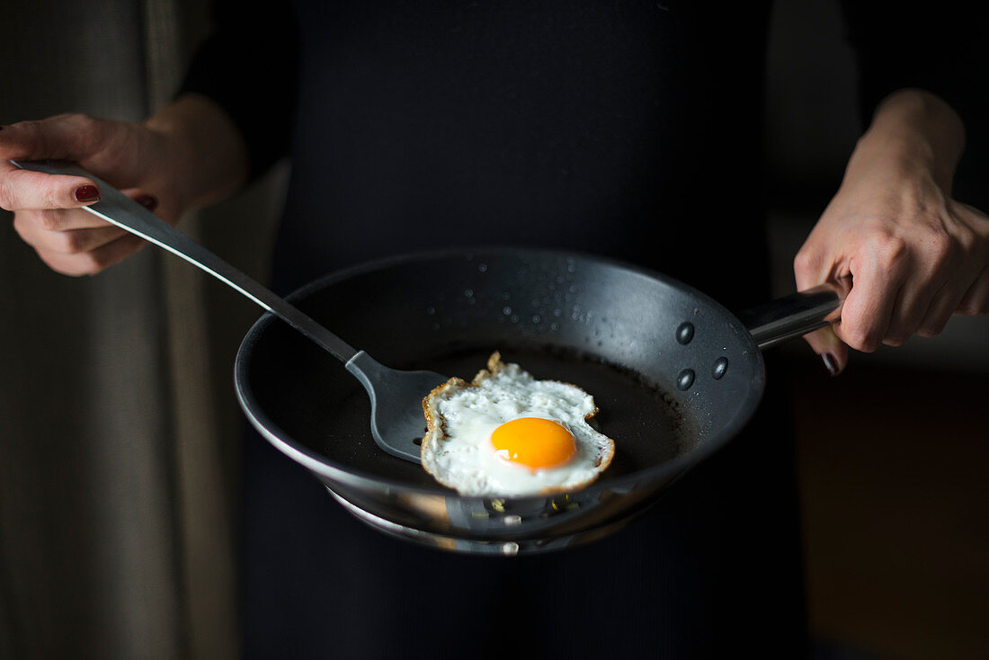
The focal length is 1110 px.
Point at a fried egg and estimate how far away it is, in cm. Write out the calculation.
Pixel: (512, 433)
Opposite edges: (427, 425), (613, 443)
Size in pixels = √((613 - 427)² + (443 - 425)²) = 187 px
Actual size ≈ 8.7 cm
Distance = focal length × actual size / size in pixels = 1110 × 8.7 / 187 = 51.6 cm
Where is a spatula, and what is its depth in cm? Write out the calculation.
Pixel: (373, 374)
Opposite edges: (13, 160), (423, 422)
Size in pixels = √((423 - 13)² + (422 - 160)²) = 487 px
Actual size ≈ 22.4 cm
Distance = focal length × actual size / size in pixels = 1110 × 22.4 / 487 = 51.1 cm
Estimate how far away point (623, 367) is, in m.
0.556
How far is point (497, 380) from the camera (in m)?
0.549
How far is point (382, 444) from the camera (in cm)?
50.7
